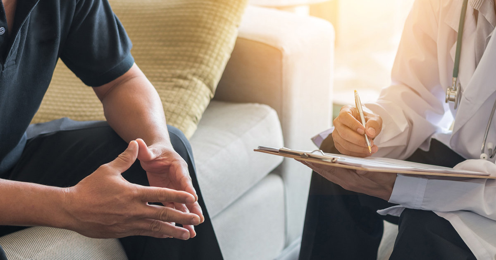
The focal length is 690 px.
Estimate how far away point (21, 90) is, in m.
1.338
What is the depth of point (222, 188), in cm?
159.0
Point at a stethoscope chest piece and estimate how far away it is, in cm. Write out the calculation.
Pixel: (454, 93)
Edge pixels: (454, 77), (454, 108)
Span in the image = 108 - 77 = 31 px
Actual span ≈ 6.1 cm
Depth = focal length * actual span / span in the image = 690 * 6.1 / 31 = 135.8 cm
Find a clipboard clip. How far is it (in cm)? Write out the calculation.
Pixel: (307, 155)
Edge pixels: (278, 150), (337, 159)
Span in the image = sqrt((337 - 278)^2 + (159 - 150)^2) = 60 px
Actual span ≈ 9.9 cm
Depth = focal length * actual span / span in the image = 690 * 9.9 / 60 = 113.8 cm
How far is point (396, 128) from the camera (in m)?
1.412
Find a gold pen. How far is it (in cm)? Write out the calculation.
Pixel: (361, 117)
Edge pixels: (355, 89), (371, 153)
Span in the image = sqrt((371 - 355)^2 + (153 - 89)^2) = 66 px
Actual span ≈ 12.6 cm
Depth = focal length * actual span / span in the image = 690 * 12.6 / 66 = 131.7 cm
